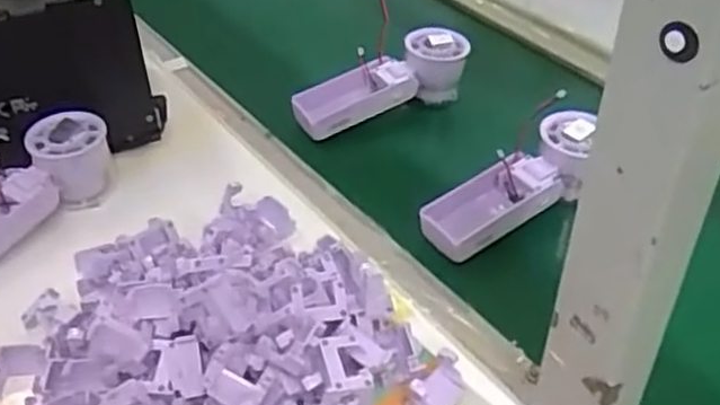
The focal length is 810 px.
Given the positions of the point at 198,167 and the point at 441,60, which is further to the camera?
the point at 441,60

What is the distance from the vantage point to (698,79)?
0.292 metres

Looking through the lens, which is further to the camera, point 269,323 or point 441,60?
point 441,60

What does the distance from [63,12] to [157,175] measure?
144mm

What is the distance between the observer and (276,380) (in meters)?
0.446

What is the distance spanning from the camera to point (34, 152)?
58.9 centimetres

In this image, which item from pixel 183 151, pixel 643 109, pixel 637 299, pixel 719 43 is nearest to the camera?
pixel 719 43

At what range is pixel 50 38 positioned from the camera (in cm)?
58.5

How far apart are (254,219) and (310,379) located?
0.164 metres

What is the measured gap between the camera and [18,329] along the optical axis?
0.525 metres

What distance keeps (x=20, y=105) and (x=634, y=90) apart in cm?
46.7

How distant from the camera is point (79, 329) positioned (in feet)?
1.622

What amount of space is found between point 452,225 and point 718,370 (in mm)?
289

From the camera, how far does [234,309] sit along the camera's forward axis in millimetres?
449

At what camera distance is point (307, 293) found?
49.4 cm

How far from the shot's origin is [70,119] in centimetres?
60.6

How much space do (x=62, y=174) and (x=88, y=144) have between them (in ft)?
0.094

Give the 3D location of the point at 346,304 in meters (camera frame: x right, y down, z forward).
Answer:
(-0.008, 0.061, 0.491)

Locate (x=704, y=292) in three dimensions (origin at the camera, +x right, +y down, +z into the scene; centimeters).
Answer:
(30.3, 7.9, 72.5)

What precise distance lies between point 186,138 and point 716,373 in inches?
19.85

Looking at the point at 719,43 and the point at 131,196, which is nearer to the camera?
the point at 719,43

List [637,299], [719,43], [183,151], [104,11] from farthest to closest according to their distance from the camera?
[183,151] > [104,11] > [637,299] > [719,43]

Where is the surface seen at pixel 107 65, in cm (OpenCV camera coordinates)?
(-19.6, -10.5, 61.4)
